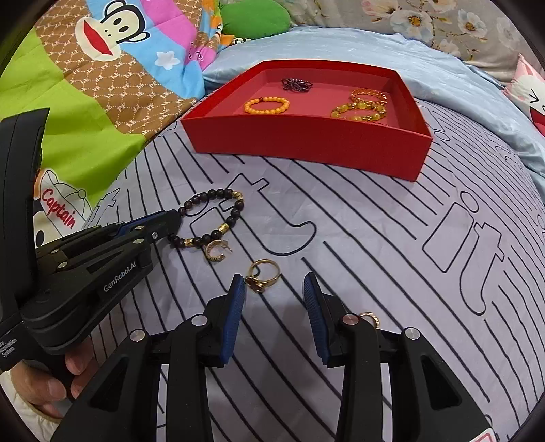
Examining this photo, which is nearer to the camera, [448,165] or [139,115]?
[448,165]

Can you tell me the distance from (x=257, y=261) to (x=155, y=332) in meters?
0.096

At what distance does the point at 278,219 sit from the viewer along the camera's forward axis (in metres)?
0.161

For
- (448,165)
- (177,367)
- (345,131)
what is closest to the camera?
(177,367)

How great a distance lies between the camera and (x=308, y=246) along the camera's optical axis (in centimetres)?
14.6

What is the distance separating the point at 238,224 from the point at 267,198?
0.109ft

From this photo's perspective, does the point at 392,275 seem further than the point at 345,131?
No

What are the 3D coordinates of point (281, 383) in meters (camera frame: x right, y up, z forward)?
(0.005, -0.091, 0.100)

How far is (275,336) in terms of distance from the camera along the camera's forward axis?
0.117m

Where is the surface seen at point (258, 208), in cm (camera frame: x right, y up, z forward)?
(-1.2, 1.6, 17.0)

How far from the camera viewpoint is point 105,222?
196 mm

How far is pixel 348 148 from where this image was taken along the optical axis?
0.523 feet

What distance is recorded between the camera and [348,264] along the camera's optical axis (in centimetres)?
13.4

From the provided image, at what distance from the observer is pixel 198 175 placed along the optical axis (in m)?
0.207

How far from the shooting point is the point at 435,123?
212mm

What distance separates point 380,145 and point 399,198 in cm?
4.7

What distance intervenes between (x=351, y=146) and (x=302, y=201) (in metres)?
0.063
